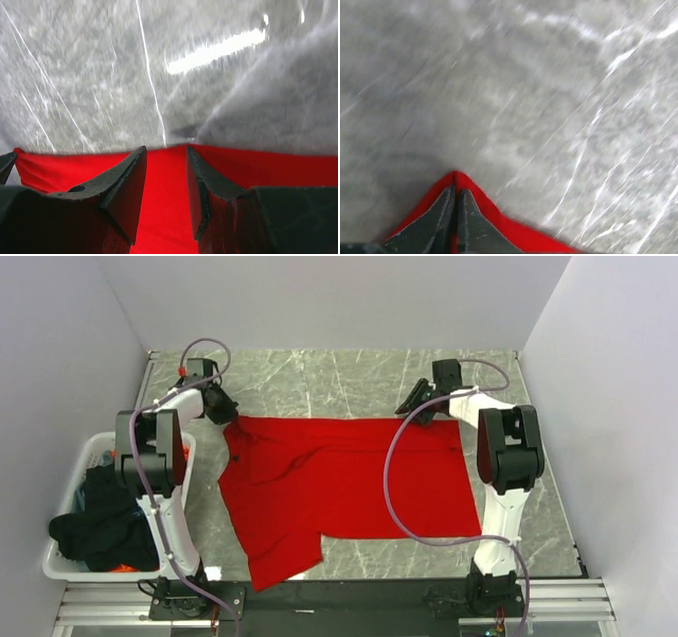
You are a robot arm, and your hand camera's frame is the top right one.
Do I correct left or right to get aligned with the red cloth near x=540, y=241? Right
